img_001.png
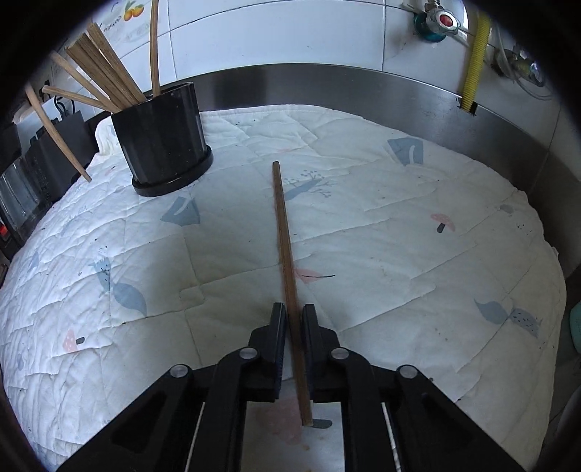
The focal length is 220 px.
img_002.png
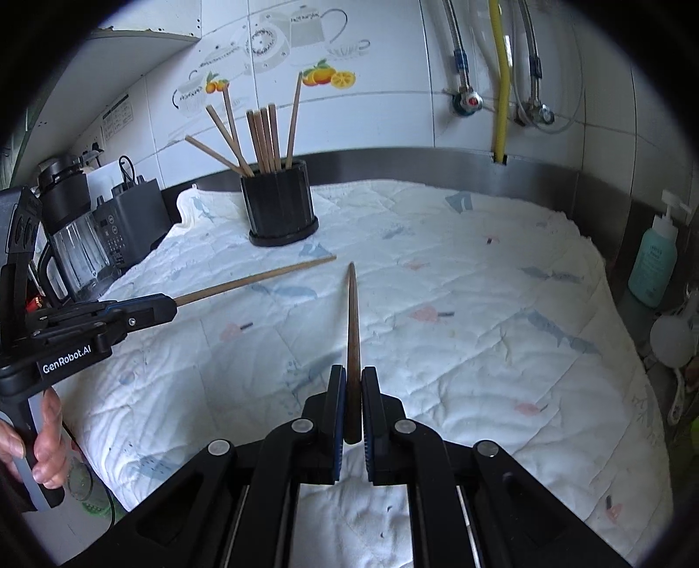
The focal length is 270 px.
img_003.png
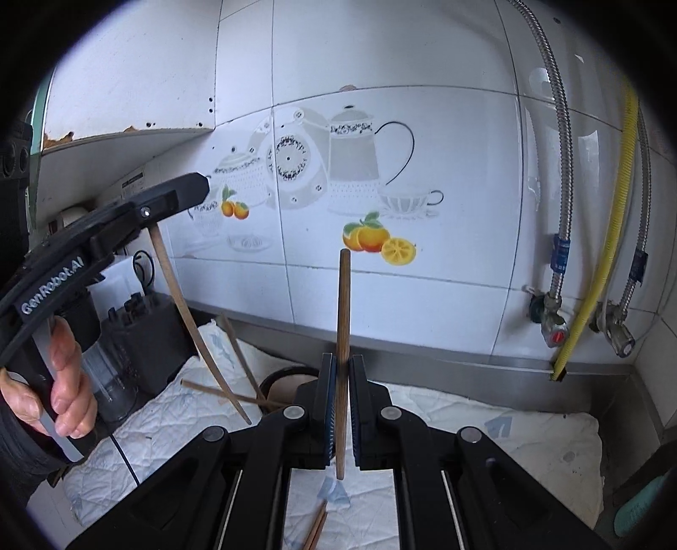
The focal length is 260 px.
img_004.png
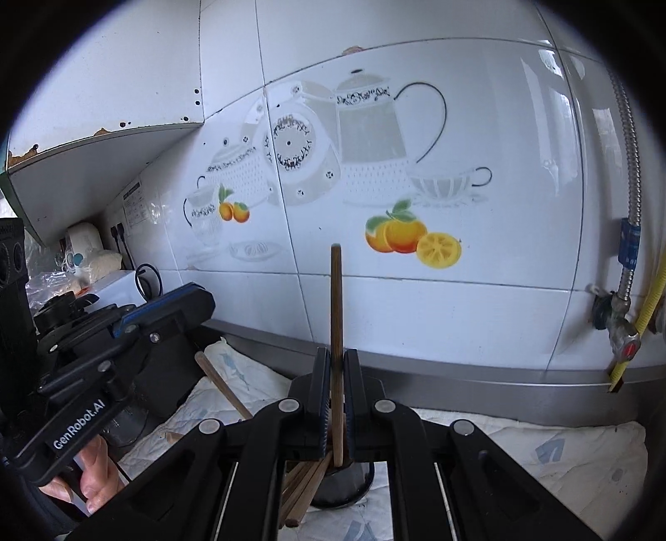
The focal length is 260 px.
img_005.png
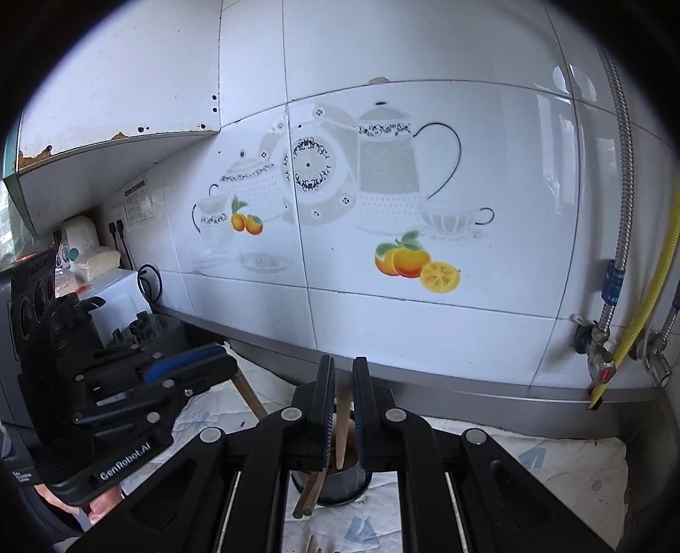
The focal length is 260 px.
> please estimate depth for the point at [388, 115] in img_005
22.2 cm
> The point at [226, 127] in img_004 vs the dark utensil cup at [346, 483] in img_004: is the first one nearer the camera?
no
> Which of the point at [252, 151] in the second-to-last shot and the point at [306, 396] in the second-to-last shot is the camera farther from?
the point at [252, 151] in the second-to-last shot
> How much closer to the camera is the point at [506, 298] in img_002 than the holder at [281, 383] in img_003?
10.8 cm
